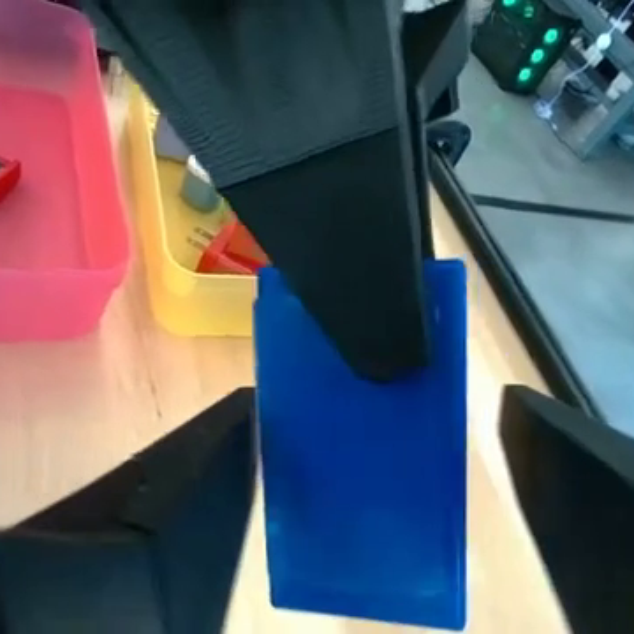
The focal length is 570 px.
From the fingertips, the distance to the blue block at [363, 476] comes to 0.017 m.
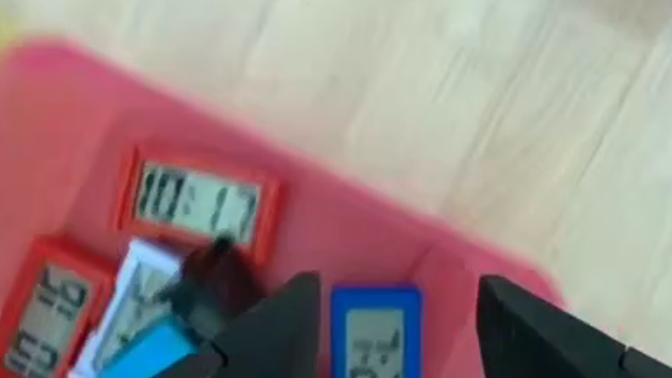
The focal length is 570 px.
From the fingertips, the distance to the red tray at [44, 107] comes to 0.145 m.
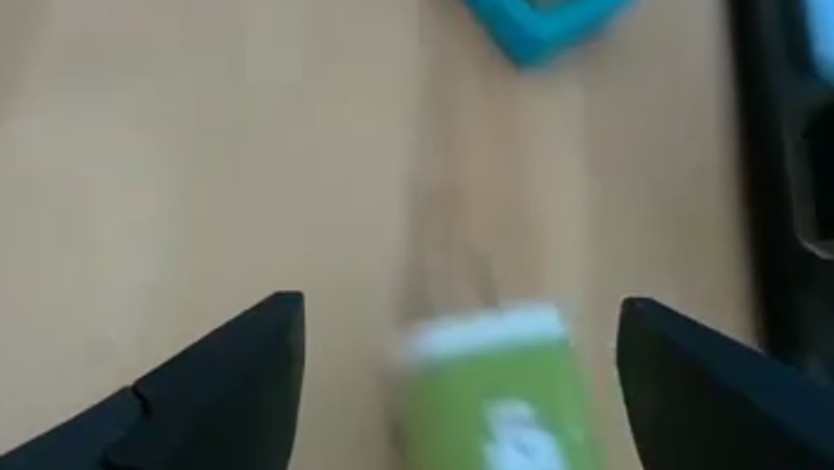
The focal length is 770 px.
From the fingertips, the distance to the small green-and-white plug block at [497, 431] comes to 0.042 m.
